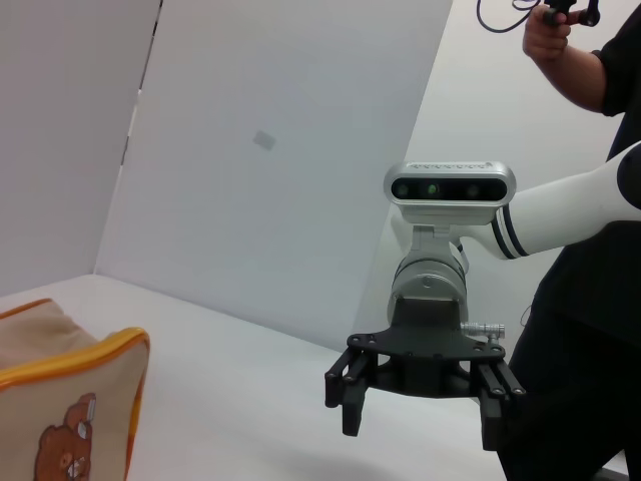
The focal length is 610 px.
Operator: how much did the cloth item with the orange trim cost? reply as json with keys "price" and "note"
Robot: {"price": null, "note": "can't tell from the photo"}
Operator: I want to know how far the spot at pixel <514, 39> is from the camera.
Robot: It's roughly 175.0cm from the lens.
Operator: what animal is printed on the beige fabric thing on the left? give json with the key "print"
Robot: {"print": "bear"}
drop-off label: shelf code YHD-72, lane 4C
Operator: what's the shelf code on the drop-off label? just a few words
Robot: shelf code YHD-72
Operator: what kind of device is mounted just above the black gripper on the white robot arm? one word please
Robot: camera
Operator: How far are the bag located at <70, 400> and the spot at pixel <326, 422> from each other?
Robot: Roughly 36.9cm.
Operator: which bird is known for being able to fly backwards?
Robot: hummingbirds are known for being able to fly backwards.
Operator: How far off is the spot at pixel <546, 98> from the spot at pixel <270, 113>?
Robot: About 112.9cm.
